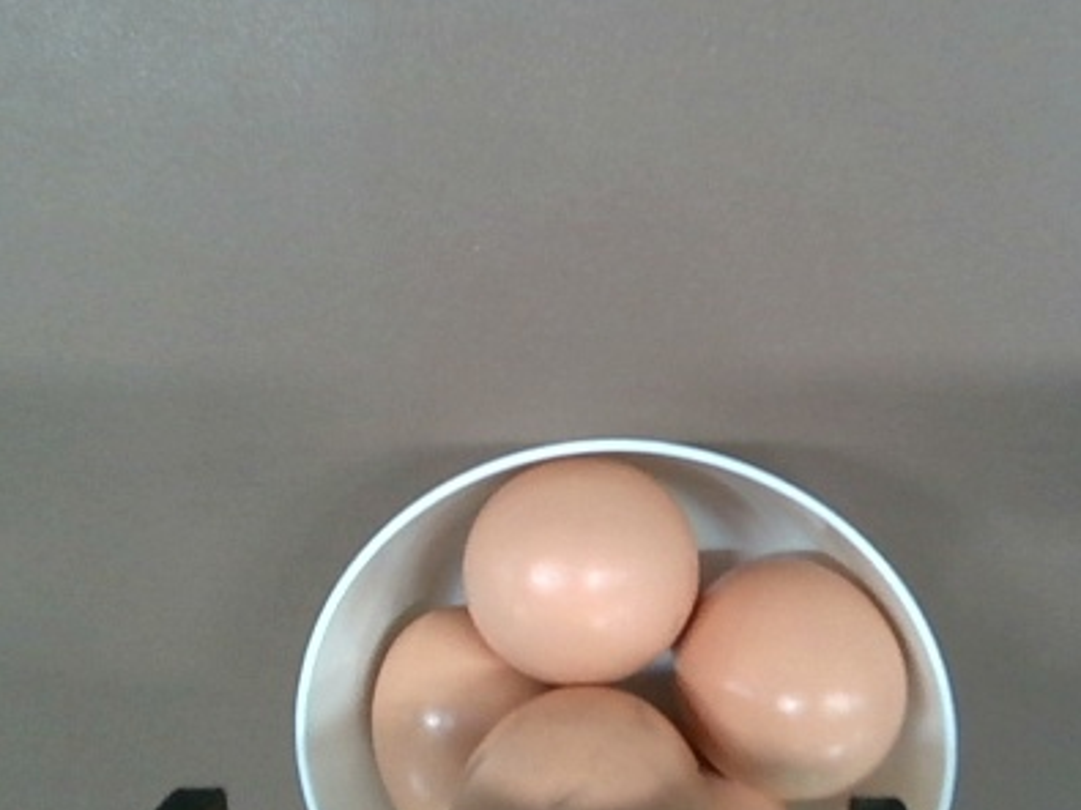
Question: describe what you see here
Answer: a white-rimmed bowl of brown eggs sits on a plain grayish-brown surface, with small dark tips showing at the bottom edge.

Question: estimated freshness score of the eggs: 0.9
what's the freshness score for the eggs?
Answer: the eggs have an estimated freshness score of 0.9.

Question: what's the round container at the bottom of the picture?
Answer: it's a bowl with a white rim.

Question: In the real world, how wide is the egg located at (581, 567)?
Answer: 0.041 m

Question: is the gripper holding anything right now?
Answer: nothing that i can see

